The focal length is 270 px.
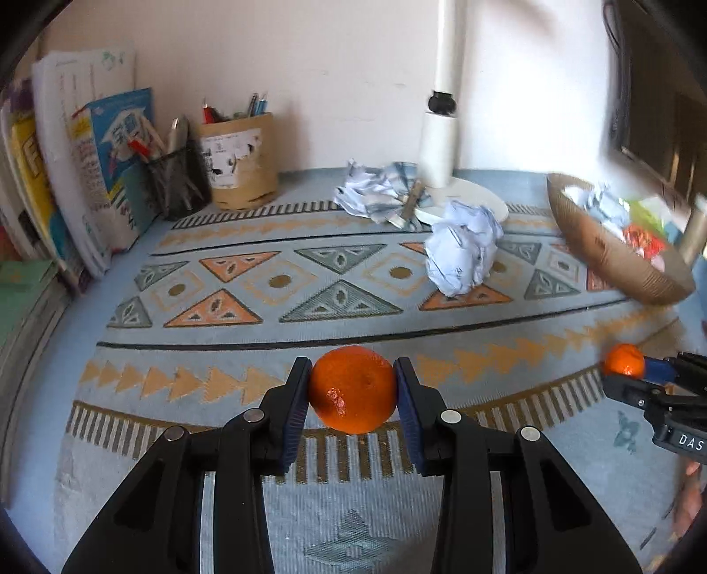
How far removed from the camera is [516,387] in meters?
0.141

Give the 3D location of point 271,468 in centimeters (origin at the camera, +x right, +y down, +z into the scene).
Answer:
(-2.1, 4.7, 6.0)

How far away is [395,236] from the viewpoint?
26.3 centimetres

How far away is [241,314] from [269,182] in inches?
7.97

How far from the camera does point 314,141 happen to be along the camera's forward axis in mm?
347

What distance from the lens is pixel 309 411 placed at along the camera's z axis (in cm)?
13.6

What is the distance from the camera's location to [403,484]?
106mm

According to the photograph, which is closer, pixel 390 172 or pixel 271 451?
pixel 271 451

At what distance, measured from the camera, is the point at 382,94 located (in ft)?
0.997

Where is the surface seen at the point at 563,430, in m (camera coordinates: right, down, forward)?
(0.132, 0.084, 0.114)

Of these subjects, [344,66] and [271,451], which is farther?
[344,66]

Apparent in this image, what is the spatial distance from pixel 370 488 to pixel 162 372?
149 mm

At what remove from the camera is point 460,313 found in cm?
18.9

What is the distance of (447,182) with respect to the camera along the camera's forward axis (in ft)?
1.068

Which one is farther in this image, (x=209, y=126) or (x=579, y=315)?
(x=209, y=126)

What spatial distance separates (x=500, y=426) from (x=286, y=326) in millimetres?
150

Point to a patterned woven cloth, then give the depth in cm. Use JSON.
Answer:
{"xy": [309, 283], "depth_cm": 21.4}

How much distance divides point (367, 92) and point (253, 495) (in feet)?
1.367
